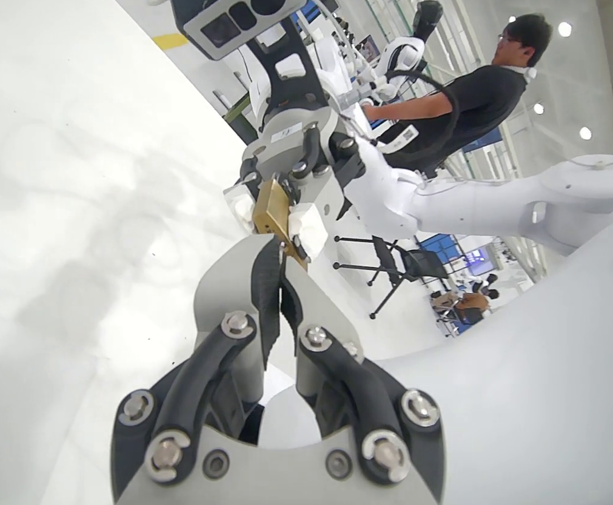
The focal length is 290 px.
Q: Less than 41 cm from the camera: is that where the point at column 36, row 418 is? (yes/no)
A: Yes
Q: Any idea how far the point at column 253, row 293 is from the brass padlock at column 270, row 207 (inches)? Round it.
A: 2 in
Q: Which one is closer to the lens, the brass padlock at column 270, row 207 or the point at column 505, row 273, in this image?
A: The brass padlock at column 270, row 207
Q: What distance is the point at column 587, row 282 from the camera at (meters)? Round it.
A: 0.27 m
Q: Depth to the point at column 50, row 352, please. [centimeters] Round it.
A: 20 cm
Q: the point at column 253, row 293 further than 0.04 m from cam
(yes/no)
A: Yes
